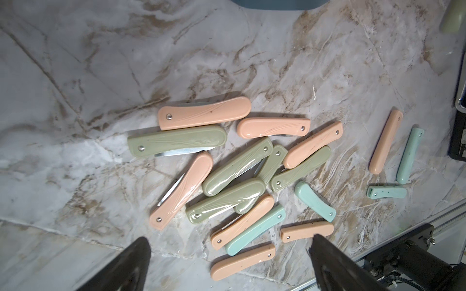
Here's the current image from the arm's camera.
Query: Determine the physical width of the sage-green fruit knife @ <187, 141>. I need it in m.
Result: 0.025 metres wide.
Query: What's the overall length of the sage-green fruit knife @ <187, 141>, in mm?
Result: 97 millimetres or so.
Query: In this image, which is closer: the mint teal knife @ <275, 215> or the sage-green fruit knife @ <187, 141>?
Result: The sage-green fruit knife, by the look of it.
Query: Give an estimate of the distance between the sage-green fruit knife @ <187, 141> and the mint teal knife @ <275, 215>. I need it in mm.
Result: Approximately 154 millimetres.
